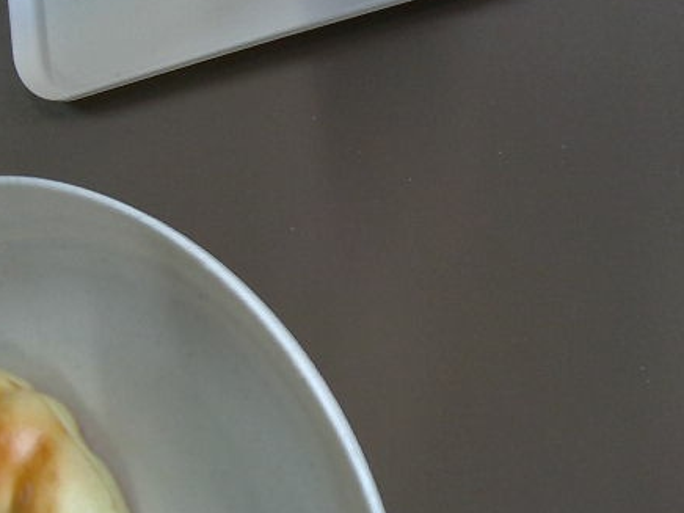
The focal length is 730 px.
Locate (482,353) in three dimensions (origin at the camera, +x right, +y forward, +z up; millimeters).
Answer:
(62, 320, -43)

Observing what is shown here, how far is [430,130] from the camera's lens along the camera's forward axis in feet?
1.094

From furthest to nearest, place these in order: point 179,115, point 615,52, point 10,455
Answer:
point 179,115, point 615,52, point 10,455

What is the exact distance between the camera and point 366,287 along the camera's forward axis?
34.0cm

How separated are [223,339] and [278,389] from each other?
0.019 meters

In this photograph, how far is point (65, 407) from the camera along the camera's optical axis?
0.628 ft

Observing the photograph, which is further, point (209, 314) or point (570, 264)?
point (570, 264)

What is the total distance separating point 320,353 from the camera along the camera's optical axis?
0.345 metres

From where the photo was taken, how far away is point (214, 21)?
0.371 meters

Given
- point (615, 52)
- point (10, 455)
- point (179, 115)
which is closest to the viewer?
point (10, 455)

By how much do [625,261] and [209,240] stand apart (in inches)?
7.76

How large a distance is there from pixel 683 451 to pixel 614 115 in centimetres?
14.0

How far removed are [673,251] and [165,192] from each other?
0.802ft

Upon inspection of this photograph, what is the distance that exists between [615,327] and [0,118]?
0.351 m

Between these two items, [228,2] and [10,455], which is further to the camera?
[228,2]

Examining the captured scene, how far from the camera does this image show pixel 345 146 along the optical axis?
34.7cm

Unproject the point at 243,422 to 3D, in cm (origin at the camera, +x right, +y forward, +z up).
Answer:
(-2.4, 17.5, -4.0)

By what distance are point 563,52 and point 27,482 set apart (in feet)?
0.868

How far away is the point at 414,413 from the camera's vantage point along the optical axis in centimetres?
32.9

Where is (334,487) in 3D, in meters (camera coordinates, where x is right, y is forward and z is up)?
(-0.002, 0.159, -0.051)

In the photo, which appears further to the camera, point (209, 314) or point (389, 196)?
point (389, 196)

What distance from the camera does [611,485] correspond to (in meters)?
0.300

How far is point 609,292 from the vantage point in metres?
0.304
